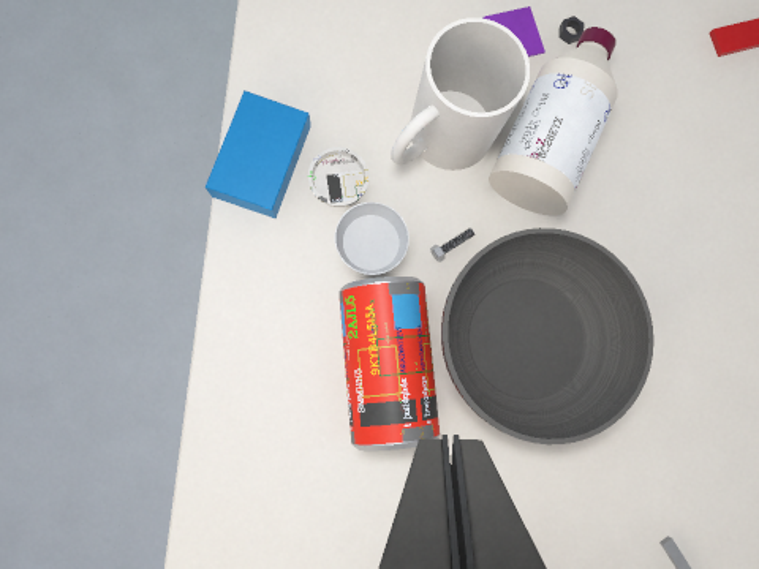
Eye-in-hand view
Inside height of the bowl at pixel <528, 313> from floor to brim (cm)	6
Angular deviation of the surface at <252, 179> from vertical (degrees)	90
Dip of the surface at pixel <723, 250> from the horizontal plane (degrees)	0
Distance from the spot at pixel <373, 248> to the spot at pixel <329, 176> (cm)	7
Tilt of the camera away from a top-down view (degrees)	9
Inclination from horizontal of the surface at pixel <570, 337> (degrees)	0
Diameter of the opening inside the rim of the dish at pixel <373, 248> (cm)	6
